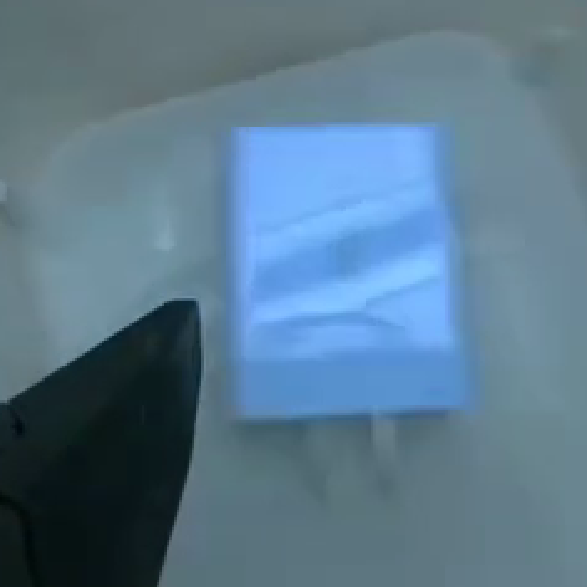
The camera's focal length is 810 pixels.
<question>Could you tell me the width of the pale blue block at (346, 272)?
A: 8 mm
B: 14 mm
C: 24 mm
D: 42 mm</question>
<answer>D</answer>
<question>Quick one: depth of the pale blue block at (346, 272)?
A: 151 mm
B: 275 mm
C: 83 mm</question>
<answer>A</answer>
